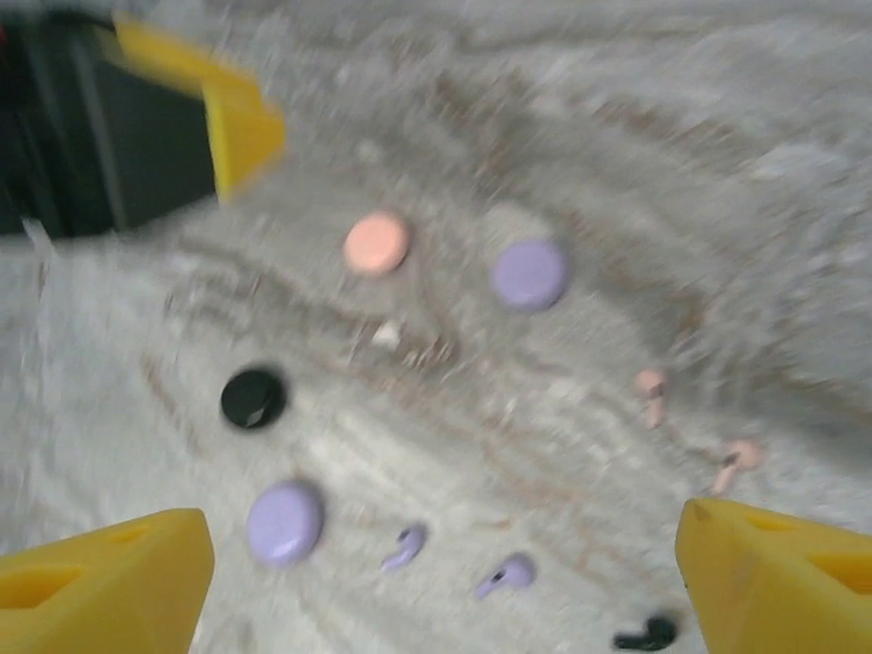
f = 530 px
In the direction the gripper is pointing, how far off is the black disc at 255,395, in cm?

I'd say 25.2 cm.

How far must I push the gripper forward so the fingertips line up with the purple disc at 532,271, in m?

About 0.258 m along the axis.

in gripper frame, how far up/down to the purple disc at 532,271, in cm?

The gripper should go 4.2 cm down.

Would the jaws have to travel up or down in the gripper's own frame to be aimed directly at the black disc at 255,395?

Move the gripper down.

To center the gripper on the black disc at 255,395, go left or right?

That's left.

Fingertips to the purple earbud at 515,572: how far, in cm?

22.6 cm away.

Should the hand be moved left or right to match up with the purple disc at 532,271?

Right, as far as I can tell.

